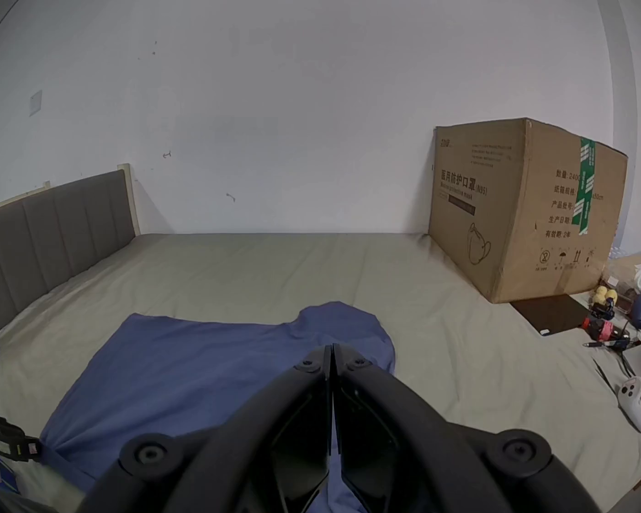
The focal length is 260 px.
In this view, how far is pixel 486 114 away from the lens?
91.0cm

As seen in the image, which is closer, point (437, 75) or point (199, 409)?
point (199, 409)

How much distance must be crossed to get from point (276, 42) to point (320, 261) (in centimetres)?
94.2

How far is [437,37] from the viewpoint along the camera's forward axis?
2.559ft

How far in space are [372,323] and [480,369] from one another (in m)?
0.253

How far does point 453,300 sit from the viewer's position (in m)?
0.638

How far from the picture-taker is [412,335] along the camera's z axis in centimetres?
52.7

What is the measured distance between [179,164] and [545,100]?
188.5cm

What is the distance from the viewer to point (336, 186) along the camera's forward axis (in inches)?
43.35

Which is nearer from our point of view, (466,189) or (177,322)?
(177,322)

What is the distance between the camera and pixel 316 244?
103.0 centimetres

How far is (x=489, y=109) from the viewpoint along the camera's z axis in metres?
0.897

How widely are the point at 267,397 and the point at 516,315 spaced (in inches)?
28.14

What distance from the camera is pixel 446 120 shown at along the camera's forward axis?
94.6 centimetres

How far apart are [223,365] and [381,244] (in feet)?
2.482

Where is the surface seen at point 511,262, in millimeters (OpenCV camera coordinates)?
(497, 26, 559)

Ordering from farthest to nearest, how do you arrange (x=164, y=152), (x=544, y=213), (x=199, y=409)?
(x=164, y=152), (x=544, y=213), (x=199, y=409)

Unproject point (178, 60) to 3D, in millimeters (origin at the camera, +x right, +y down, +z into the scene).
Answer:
(-693, -898, 867)

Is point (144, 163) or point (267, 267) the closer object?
point (267, 267)

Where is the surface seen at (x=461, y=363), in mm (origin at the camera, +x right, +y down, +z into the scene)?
(271, 216, 435)

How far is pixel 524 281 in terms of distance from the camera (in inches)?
22.74

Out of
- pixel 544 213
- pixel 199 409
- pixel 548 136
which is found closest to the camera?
pixel 199 409

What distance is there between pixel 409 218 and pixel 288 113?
0.718 metres
